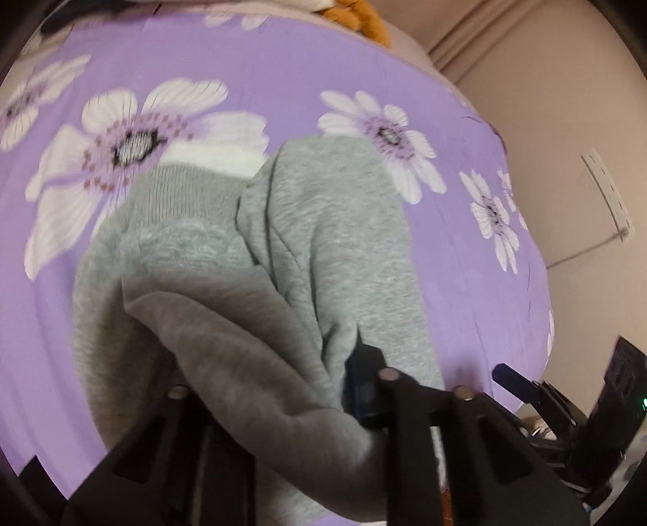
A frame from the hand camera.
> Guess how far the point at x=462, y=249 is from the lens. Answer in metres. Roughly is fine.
Approx. 0.30 m.
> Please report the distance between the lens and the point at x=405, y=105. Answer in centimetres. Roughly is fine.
Approx. 42 cm.
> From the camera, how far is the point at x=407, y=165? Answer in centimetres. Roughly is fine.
Approx. 32 cm.
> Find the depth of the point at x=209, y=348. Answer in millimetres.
Approx. 71 mm.
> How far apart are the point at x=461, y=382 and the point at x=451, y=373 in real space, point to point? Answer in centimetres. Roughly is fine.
Approx. 2 cm.
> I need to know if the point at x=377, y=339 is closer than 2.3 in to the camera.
No.
